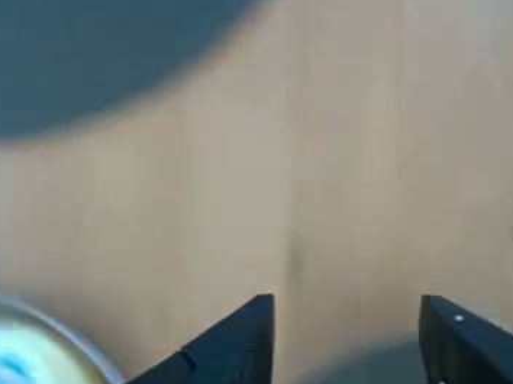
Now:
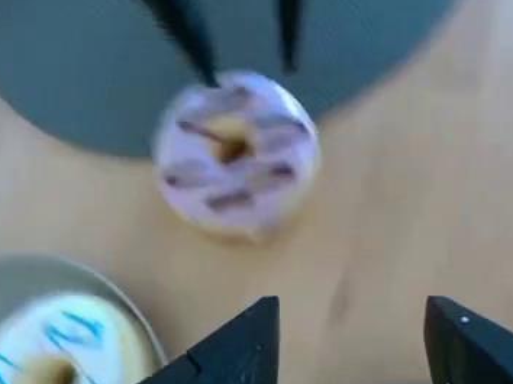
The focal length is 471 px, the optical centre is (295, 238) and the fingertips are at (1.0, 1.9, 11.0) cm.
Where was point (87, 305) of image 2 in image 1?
[6, 339]
